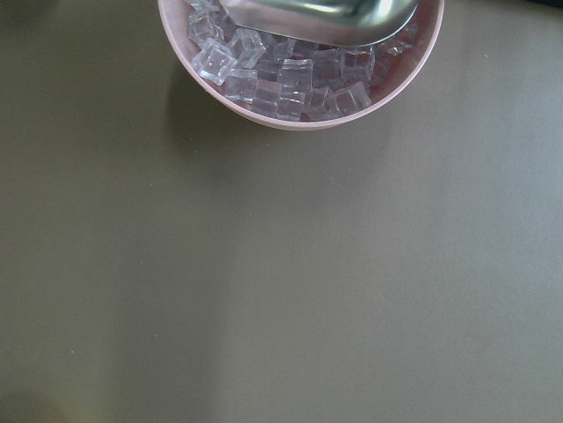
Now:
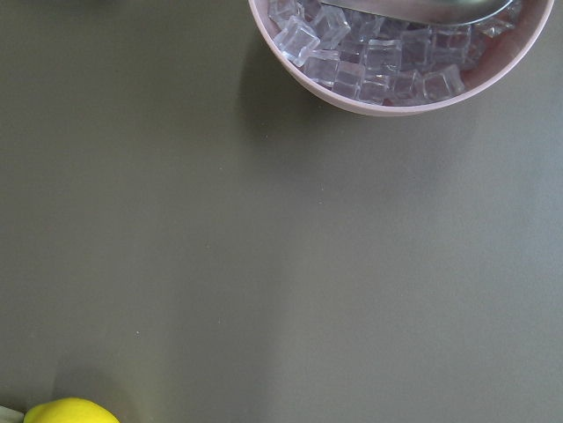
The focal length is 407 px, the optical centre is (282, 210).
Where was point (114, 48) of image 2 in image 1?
[39, 69]
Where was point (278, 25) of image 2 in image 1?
[198, 45]
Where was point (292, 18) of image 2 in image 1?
[209, 40]
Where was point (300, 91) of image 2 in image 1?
[226, 107]
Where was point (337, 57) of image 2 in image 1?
[255, 76]
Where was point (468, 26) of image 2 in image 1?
[370, 47]
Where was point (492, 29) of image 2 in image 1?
[394, 48]
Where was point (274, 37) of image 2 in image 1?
[193, 57]
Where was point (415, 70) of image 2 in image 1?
[327, 87]
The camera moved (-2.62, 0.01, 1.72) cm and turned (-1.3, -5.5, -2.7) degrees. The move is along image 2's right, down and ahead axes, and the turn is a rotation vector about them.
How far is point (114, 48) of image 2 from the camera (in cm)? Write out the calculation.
Same point in image 1: (39, 69)
Lens distortion: small
Corrected for the turn = (39, 69) rotated by (1.3, 5.5, 2.7) degrees = (94, 56)
Parallax in x = 94 − 114 = -20 px
Pixels from centre = 94 − 282 = -188 px
Depth = (focal length × move right − pixels from centre × move ahead) / parallax = (407 × (-2.62) − (-188) × 1.72) / (-20) = (-1066.34 − (-323.36)) / (-20) = -742.98 / (-20) = 37.1 cm
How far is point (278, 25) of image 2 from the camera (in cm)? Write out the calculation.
Same point in image 1: (198, 45)
Lens distortion: small
Corrected for the turn = (198, 45) rotated by (1.3, 5.5, 2.7) degrees = (245, 34)
Parallax in x = 245 − 278 = -33 px
Pixels from centre = 245 − 282 = -37 px
Depth = (focal length × move right − pixels from centre × move ahead) / parallax = (407 × (-2.62) − (-37) × 1.72) / (-33) = (-1066.34 − (-63.64)) / (-33) = -1002.7 / (-33) = 30.4 cm
